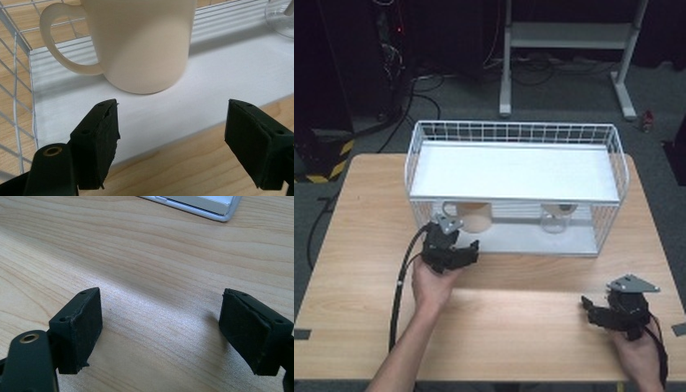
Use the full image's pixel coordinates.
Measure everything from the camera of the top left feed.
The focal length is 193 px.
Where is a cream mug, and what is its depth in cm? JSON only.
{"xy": [143, 39], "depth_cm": 12.8}
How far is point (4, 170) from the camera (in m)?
0.157
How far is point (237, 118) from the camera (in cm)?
9.1
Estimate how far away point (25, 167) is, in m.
0.157
